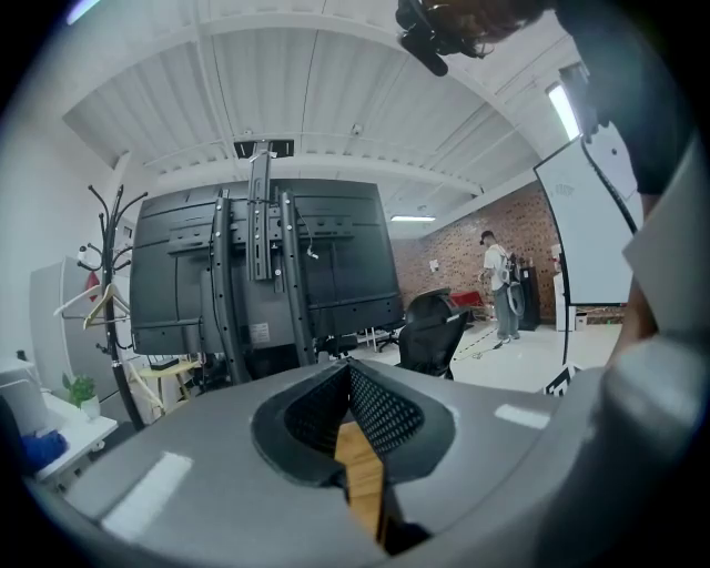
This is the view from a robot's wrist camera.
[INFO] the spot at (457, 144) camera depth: 1.65 meters
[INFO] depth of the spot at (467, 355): 1.85 meters
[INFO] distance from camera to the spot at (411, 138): 1.61 meters
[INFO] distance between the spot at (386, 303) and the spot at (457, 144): 2.55 meters
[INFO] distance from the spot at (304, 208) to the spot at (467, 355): 2.46 meters
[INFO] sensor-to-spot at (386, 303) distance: 0.66 meters
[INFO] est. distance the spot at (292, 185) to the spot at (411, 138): 1.95 meters
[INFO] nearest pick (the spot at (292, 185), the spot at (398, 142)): the spot at (292, 185)
